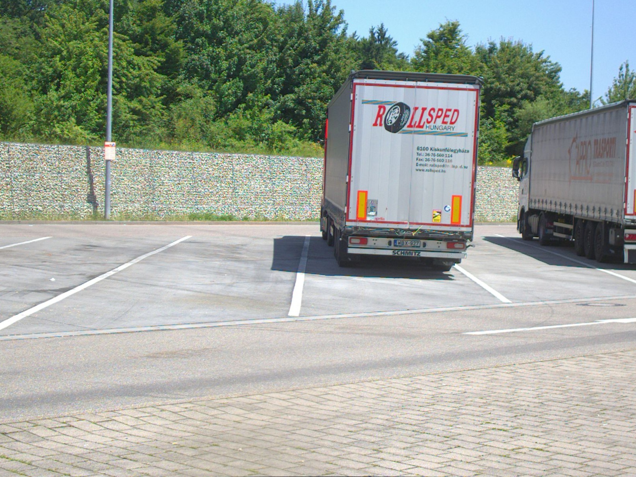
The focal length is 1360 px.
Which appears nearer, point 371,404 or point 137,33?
point 371,404

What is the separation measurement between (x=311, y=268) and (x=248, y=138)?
2824cm

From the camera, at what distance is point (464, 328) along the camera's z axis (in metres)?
17.3

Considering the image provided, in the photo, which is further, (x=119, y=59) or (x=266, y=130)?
(x=266, y=130)

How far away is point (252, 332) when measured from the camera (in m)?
16.4

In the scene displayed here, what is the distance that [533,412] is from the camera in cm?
936

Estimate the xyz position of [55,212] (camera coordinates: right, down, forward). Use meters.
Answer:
(-8.98, -0.89, 46.64)

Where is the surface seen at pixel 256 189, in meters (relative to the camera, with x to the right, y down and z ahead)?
(-2.43, -1.91, 53.50)

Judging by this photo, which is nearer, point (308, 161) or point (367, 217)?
point (367, 217)

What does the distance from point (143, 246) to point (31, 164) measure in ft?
46.8

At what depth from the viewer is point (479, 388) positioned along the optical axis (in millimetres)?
10368

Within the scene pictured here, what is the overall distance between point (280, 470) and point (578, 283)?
2050 centimetres

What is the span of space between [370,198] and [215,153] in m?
26.4

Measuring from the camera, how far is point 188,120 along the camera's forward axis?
178 feet

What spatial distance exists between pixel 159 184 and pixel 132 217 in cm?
266

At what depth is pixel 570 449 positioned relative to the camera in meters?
8.12

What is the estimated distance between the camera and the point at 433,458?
7.64 m

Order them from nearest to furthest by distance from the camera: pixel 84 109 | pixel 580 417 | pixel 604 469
pixel 604 469, pixel 580 417, pixel 84 109

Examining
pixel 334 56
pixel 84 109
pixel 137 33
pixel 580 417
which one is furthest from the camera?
pixel 334 56

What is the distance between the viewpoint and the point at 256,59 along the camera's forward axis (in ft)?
189

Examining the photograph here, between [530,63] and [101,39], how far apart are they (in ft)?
89.8

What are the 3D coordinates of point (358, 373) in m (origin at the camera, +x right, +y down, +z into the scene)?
(0.36, 1.21, 12.24)

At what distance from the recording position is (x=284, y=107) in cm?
5835
